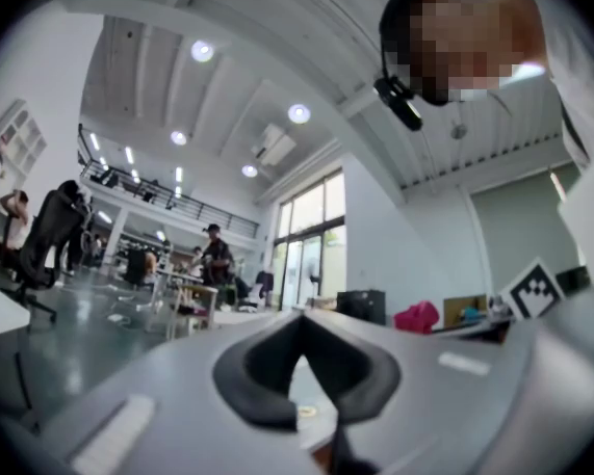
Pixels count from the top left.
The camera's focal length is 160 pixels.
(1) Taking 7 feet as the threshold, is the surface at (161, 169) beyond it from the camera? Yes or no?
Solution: yes
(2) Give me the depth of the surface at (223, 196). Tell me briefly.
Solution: Somewhere near 18.9 feet.
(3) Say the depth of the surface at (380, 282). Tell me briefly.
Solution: I'd say 7.9 feet.
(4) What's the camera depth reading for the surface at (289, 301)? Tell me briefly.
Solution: 14.3 feet, roughly.
